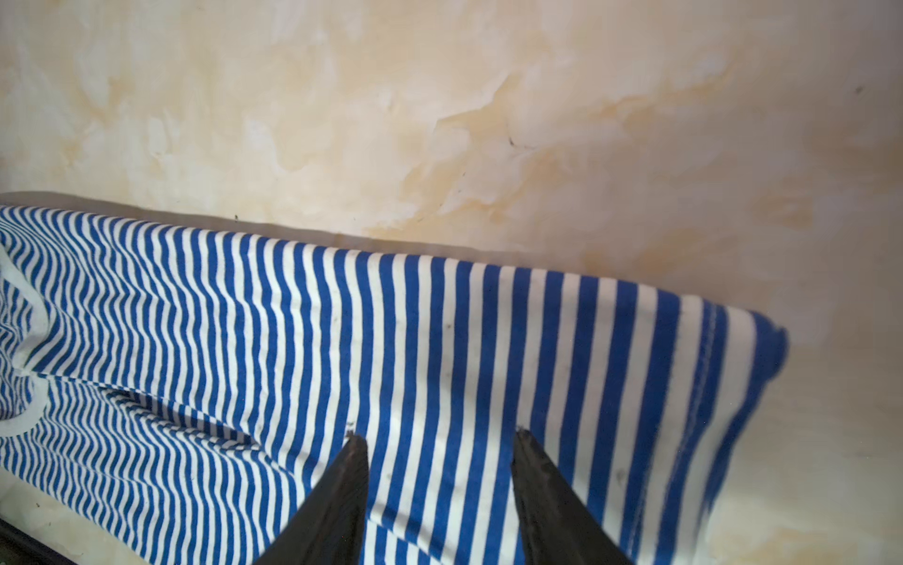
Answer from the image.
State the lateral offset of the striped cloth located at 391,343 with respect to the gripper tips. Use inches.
left by 0.7
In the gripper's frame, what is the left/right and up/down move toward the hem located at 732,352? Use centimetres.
right by 8.3 and up by 2.9
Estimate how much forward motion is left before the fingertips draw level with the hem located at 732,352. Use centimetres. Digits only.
0.7
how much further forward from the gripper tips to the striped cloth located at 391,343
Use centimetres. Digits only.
4.0
